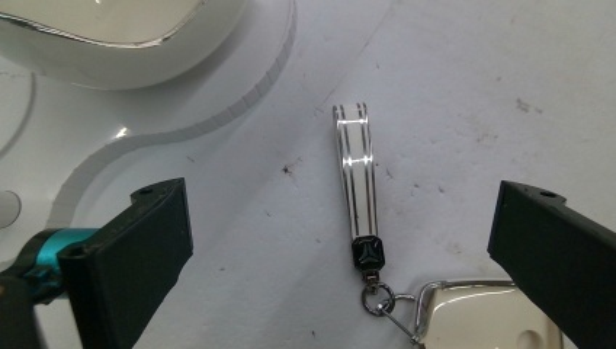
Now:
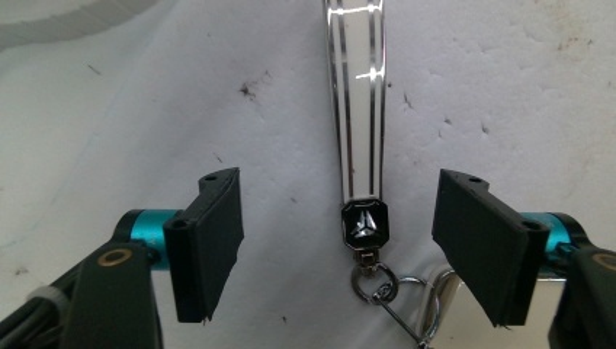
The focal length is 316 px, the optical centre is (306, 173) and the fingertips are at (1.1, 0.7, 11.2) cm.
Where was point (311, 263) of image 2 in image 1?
[332, 287]
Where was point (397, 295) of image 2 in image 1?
[395, 307]
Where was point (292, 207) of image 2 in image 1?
[317, 245]
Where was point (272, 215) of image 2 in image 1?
[303, 252]
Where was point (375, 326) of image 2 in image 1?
[382, 334]
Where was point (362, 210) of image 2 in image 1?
[365, 244]
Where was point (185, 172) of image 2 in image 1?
[244, 223]
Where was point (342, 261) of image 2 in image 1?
[354, 284]
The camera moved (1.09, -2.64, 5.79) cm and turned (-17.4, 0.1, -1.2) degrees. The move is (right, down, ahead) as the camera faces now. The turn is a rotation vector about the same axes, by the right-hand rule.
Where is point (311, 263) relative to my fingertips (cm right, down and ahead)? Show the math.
In image 1: (332, 287)
Lens distortion: small
With the camera's turn undone = (332, 287) rotated by (17.4, -0.1, 1.2) degrees = (329, 187)
Shift in y = 187 - 263 = -76 px
Pixels from centre = 187 - 173 = 14 px
Depth = (focal length · move down - pixels from centre · move ahead) / shift = (316 · (-2.64) - 14 · 5.79) / (-76) = (-834.24 - 81.06) / (-76) = -915.3 / (-76) = 12.0 cm
Right of the camera = (x - centre x) · depth / focal length = (311 - 306) · 12.0 / 316 = 0.2 cm
Down from the camera = (y - centre y) · depth / focal length = (263 - 173) · 12.0 / 316 = 3.4 cm
Offset = (right, down, depth) - fingertips = (0.2, 3.4, 12.0) - (1.1, 0.7, 11.2) = (-0.9, 2.7, 0.8) cm
Would the fingertips close on that exact spot? no
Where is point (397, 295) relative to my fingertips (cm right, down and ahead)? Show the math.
In image 1: (395, 307)
Lens distortion: small
With the camera's turn undone = (395, 307) rotated by (17.4, -0.1, 1.2) degrees = (386, 205)
Shift in y = 205 - 295 = -90 px
Pixels from centre = 205 - 173 = 32 px
Depth = (focal length · move down - pixels from centre · move ahead) / shift = (316 · (-2.64) - 32 · 5.79) / (-90) = (-834.24 - 185.28) / (-90) = -1019.52 / (-90) = 11.3 cm
Right of the camera = (x - centre x) · depth / focal length = (397 - 306) · 11.3 / 316 = 3.3 cm
Down from the camera = (y - centre y) · depth / focal length = (295 - 173) · 11.3 / 316 = 4.4 cm
Offset = (right, down, depth) - fingertips = (3.3, 4.4, 11.3) - (1.1, 0.7, 11.2) = (2.2, 3.7, 0.1) cm
Would the fingertips close on that exact spot? no
